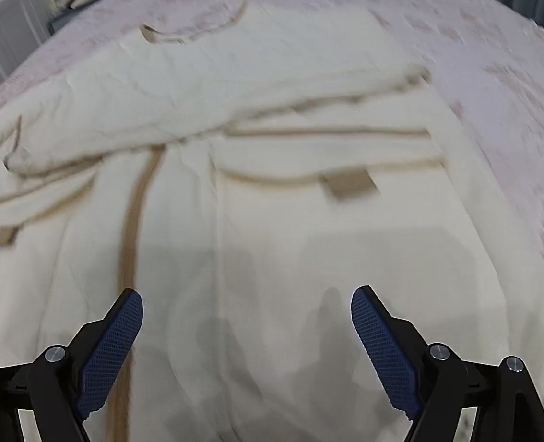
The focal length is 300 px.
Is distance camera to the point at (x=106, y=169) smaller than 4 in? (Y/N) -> N
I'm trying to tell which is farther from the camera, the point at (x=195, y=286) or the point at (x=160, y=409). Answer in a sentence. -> In terms of distance to the camera, between the point at (x=195, y=286) and the point at (x=160, y=409) the larger belongs to the point at (x=195, y=286).
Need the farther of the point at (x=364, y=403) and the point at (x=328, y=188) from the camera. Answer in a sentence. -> Given the point at (x=364, y=403) and the point at (x=328, y=188), the farther one from the lens is the point at (x=328, y=188).
